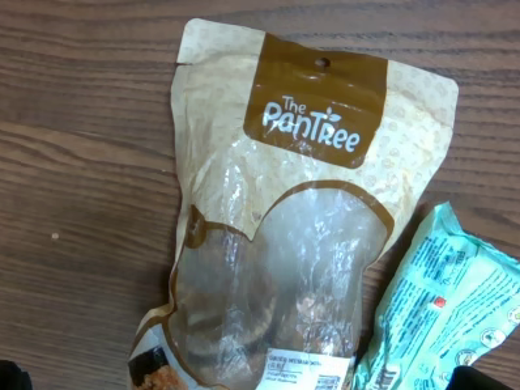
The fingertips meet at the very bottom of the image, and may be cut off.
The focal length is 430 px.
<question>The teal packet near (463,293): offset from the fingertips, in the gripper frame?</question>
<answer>The hand-frame displacement from the fingertips to the teal packet near (463,293) is 12.4cm to the right, 5.5cm down and 11.9cm forward.</answer>
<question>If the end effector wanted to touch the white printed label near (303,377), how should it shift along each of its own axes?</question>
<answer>In the gripper's frame, the offset from the fingertips to the white printed label near (303,377) is 3.9cm to the right, 9.7cm down and 10.1cm forward.</answer>
